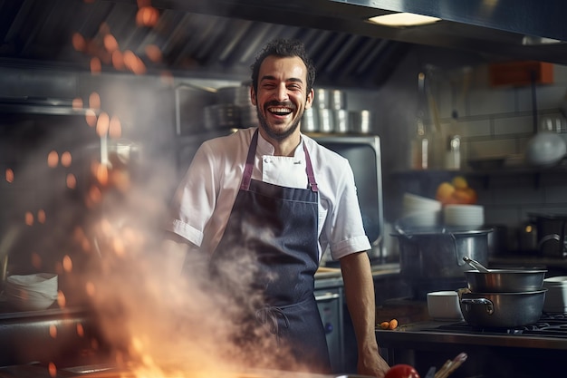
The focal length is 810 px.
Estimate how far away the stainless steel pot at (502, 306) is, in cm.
252.9
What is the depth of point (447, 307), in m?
2.83
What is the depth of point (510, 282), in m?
2.55
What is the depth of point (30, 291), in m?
3.61
